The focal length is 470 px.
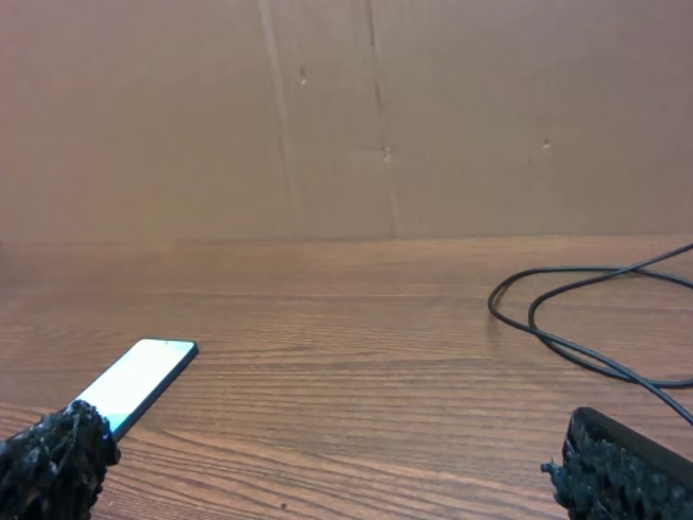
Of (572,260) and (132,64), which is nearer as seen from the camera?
(572,260)

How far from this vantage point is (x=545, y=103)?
1.752ft

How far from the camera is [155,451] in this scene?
35.5cm

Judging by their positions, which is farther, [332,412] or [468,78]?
[468,78]

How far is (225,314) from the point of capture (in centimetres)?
53.3

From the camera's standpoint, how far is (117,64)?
0.69 m

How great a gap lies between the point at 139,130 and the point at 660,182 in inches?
28.10

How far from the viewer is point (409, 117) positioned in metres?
0.59

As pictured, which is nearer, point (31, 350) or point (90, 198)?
point (31, 350)

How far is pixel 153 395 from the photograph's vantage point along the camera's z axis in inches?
16.15

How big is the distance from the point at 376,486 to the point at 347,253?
14.52 inches

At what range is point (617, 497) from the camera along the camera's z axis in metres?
0.08

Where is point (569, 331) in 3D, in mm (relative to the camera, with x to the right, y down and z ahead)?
(196, 63, 414)

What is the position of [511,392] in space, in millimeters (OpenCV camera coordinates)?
(125, 100, 356)

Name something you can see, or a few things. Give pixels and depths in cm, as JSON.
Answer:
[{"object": "matt brown wall", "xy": [316, 116], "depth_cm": 62.4}]

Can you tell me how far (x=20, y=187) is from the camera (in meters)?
0.86

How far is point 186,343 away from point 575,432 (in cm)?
43.5

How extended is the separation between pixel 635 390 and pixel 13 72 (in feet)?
3.12
